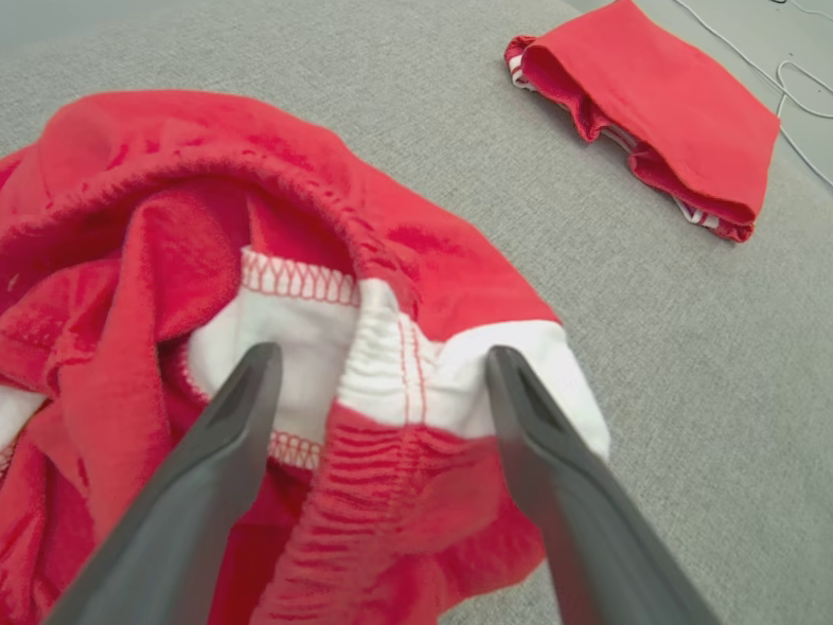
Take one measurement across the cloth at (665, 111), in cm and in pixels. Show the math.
Physical size ≈ 15.9 cm
Endpoints: (558, 27), (764, 190)
Apparent size = √((764 - 558)² + (190 - 27)²) = 263 px
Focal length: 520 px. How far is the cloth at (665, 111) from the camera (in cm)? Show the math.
Distance from the camera = focal length × physical size / apparent size = 520 × 15.9 / 263 = 31.4 cm
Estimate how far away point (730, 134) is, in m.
0.345
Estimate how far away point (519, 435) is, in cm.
8.2
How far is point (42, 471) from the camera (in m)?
0.133
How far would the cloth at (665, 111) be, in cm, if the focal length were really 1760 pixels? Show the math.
Distance from the camera = focal length × physical size / apparent size = 1760 × 15.9 / 263 = 106.4 cm
